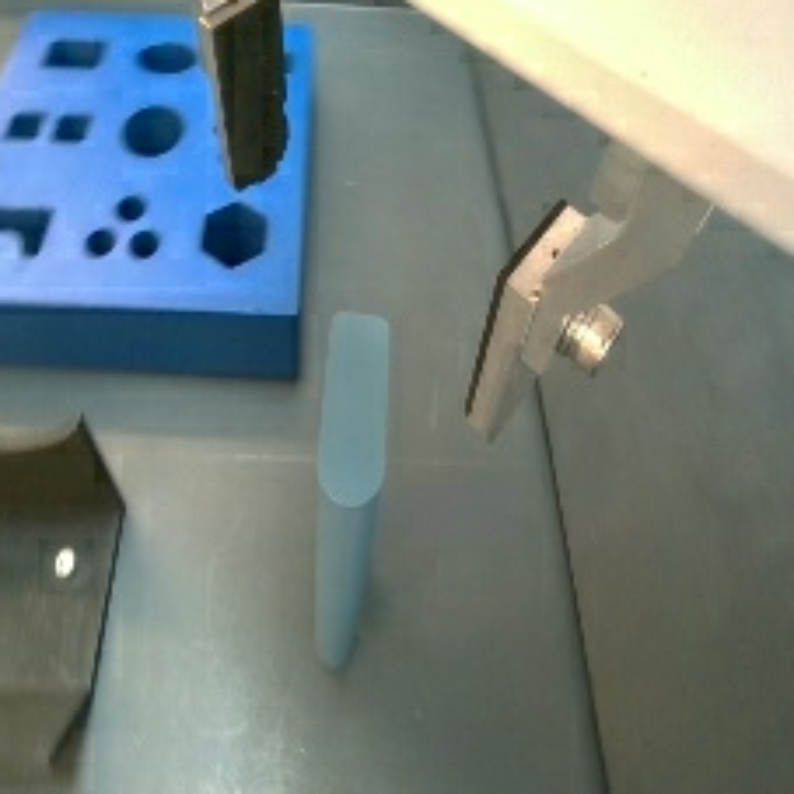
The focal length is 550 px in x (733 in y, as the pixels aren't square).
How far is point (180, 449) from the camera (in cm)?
32.6
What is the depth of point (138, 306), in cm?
30.9
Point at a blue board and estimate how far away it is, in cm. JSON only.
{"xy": [89, 218], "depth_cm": 33.7}
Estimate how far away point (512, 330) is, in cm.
12.9
